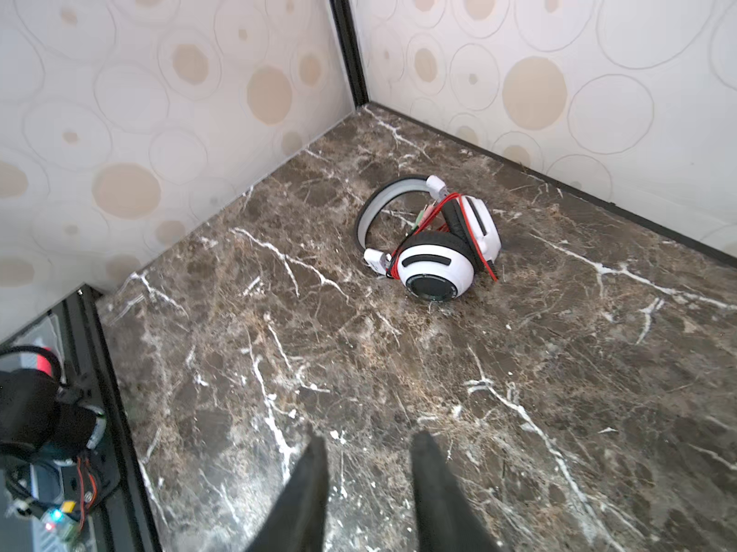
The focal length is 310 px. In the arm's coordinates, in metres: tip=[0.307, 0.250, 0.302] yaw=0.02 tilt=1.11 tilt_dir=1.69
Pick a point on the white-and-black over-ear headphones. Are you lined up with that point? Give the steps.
White-and-black over-ear headphones: at (437, 259)
Going straight down, the gripper lands at: (422, 496)
Error right in the picture: about 0.047 m
Error up in the picture: about 0.213 m
Picture right, in the arm's axes = (cos(yaw), sin(yaw)) = (cos(0.02), sin(0.02)) = (1.000, 0.020)
Picture up, in the arm's axes = (-sin(yaw), cos(yaw)) = (-0.020, 1.000)
Move = error right * picture right + error up * picture up = 0.047 * (1.000, 0.020) + 0.213 * (-0.020, 1.000) = (0.043, 0.214) m
New position = tip + move = (0.307, 0.250) + (0.043, 0.214) = (0.350, 0.464) m
Length of the move = sqrt(0.043^2 + 0.214^2) = 0.218 m
Lined up (within 0.02 m)? 0.218 >= 0.02, so no
